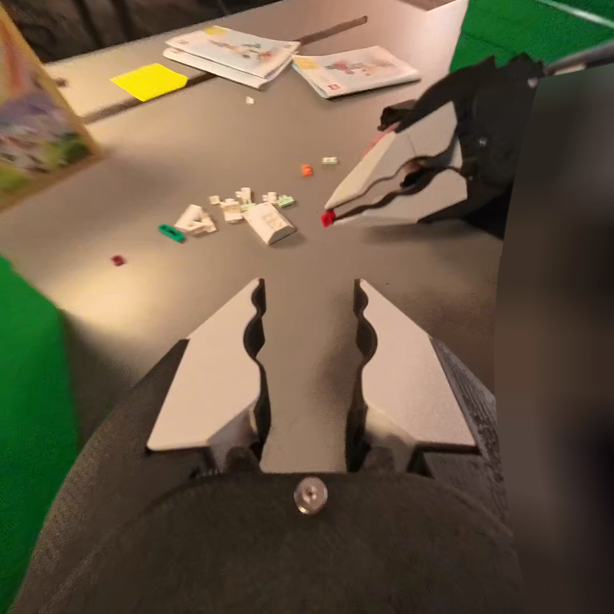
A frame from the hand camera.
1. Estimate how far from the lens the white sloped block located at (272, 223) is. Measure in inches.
10.5 in
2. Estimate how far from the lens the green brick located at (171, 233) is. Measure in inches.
10.6 in
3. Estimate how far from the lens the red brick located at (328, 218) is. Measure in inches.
7.9 in
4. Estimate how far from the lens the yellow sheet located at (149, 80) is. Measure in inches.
15.9 in
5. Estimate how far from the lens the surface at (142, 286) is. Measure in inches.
9.6 in
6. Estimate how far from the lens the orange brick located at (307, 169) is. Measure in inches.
12.5 in
